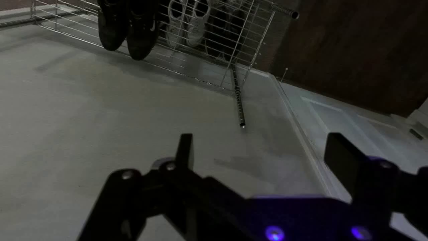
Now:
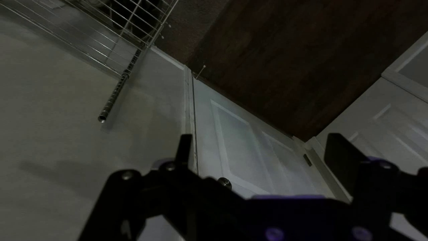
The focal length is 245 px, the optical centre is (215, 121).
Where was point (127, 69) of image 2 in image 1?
[236, 86]
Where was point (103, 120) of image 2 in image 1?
[243, 126]
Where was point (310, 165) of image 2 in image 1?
[421, 139]
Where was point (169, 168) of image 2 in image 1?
on the gripper
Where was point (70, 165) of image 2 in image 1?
[238, 158]
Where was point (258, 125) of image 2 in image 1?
[351, 110]
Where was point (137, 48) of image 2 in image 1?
[232, 69]
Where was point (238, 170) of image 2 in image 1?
hidden
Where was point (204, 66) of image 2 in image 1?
[286, 69]
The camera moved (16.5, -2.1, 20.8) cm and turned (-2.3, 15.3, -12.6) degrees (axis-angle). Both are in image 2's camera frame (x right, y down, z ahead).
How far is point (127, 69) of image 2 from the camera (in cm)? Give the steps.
Same point in image 1: (236, 86)
Lens distortion: small
With the camera's turn undone = (236, 86) rotated by (2.3, -15.3, 12.6) degrees = (179, 74)
Disparity in x = 179 - 127 = 52 px
Pixels from centre = 179 - 215 = -36 px
Depth = (focal length * move right - pixels from centre * move ahead) / disparity = (245 * 16.5 - (-36) * 20.8) / 52 = (4042.5 - (-748.8)) / 52 = 4791.3 / 52 = 92.1 cm
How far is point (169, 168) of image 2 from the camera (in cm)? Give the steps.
Same point in image 1: it moves with the camera, so can't triangulate
Depth: about 11.3 cm
